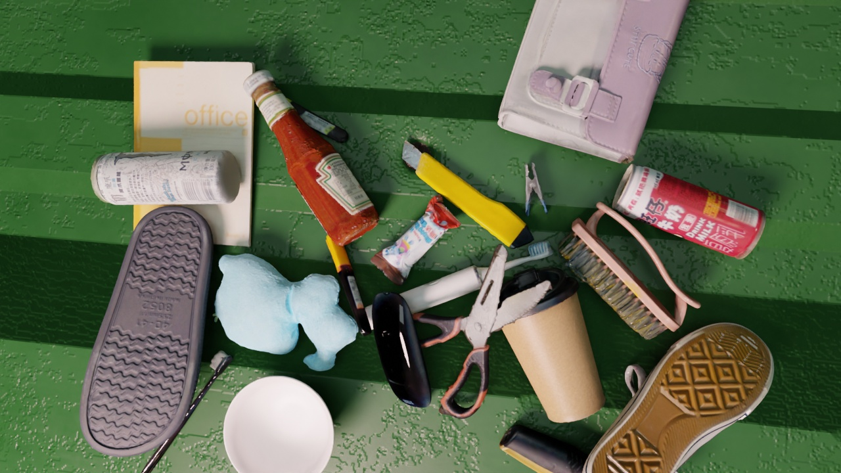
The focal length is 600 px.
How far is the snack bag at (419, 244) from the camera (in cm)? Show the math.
Edge pixels: (384, 274), (449, 209)
Physical span across the view ≈ 9.9 cm
Apparent span = √((449 - 384)² + (274 - 209)²) = 92 px
Distance = focal length × physical span / apparent span = 600 × 9.9 / 92 = 64.6 cm
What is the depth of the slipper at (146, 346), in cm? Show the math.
Edge pixels: (182, 206), (120, 456)
Physical span across the view ≈ 28.5 cm
Apparent span = √((182 - 120)² + (456 - 206)²) = 258 px
Distance = focal length × physical span / apparent span = 600 × 28.5 / 258 = 66.3 cm
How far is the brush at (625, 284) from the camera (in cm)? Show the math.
Edge pixels: (574, 220), (680, 326)
Physical span across the view ≈ 15.1 cm
Apparent span = √((680 - 574)² + (326 - 220)²) = 150 px
Distance = focal length × physical span / apparent span = 600 × 15.1 / 150 = 60.4 cm
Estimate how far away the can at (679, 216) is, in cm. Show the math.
Edge pixels: (619, 184), (760, 239)
Physical span across the view ≈ 15.1 cm
Apparent span = √((760 - 619)² + (239 - 184)²) = 151 px
Distance = focal length × physical span / apparent span = 600 × 15.1 / 151 = 60.0 cm
